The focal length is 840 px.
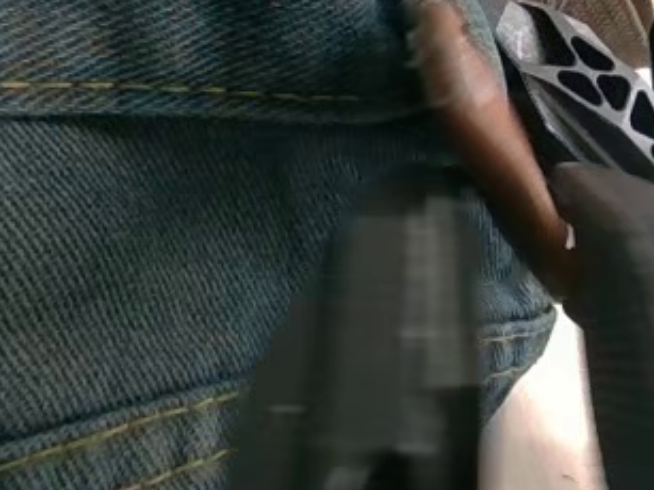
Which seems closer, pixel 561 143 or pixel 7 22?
pixel 7 22

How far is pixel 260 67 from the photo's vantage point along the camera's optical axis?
0.337 feet

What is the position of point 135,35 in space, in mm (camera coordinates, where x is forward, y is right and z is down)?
(96, -21, -24)

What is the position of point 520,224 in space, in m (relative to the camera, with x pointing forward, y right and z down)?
(0.084, 0.020, -0.002)

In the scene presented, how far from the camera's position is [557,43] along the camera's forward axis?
14.4 cm

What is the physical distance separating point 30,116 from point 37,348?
0.079 feet

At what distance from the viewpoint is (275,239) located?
0.110 m

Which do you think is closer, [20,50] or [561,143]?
[20,50]

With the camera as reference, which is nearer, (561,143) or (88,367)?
(88,367)

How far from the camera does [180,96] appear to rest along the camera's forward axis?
99mm

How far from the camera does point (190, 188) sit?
104 millimetres

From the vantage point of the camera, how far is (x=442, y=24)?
0.093 meters

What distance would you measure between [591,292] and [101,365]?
5.3cm

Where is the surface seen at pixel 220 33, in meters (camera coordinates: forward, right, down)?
(0.100, -0.012, -0.025)

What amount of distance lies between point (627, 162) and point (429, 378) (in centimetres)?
10.6

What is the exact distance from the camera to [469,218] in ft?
0.268

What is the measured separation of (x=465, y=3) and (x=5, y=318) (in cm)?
6.4

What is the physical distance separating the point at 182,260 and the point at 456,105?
1.53 inches

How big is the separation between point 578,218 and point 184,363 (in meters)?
0.049

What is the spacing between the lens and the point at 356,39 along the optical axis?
4.19 inches

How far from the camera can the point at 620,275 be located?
0.070 metres
